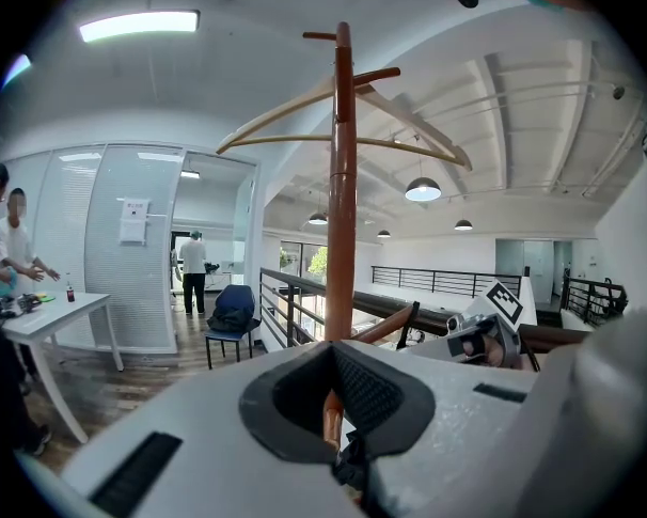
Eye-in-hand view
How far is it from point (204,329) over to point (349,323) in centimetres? 288.5 centimetres
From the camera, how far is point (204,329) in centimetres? 209.0 centimetres
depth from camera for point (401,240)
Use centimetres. 628.6 centimetres
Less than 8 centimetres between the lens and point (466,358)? No
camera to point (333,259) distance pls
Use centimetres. 18.0 centimetres
